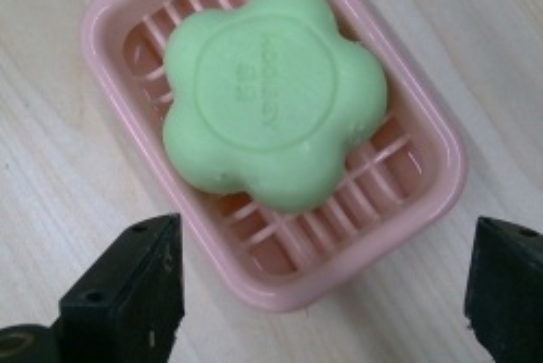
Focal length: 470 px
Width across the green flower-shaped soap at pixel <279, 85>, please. 6.1 centimetres.
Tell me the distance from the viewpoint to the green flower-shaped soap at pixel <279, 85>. 12.5 centimetres.
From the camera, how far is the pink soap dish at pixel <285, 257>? 15.1 centimetres.
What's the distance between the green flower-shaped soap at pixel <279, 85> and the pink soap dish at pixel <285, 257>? 5.5 centimetres.
